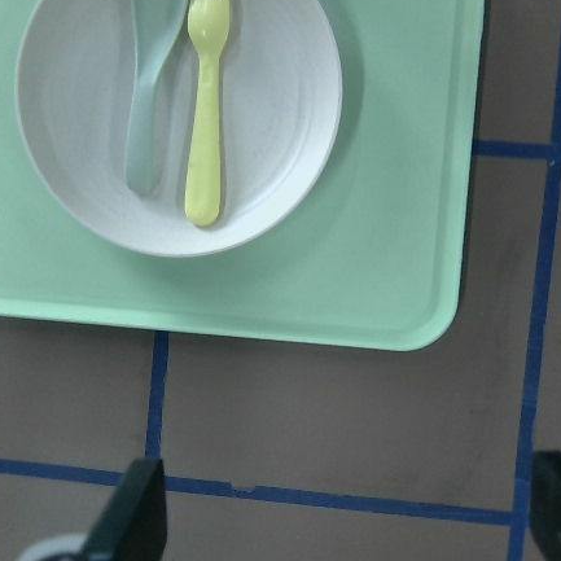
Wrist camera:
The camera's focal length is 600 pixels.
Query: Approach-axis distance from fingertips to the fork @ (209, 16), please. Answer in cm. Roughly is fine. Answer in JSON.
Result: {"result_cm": 22}
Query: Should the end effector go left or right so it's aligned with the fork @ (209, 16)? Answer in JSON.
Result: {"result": "left"}
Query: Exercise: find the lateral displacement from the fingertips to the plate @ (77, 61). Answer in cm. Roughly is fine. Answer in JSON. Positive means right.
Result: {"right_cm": -15}
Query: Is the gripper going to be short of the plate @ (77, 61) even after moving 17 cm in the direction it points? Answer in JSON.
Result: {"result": true}
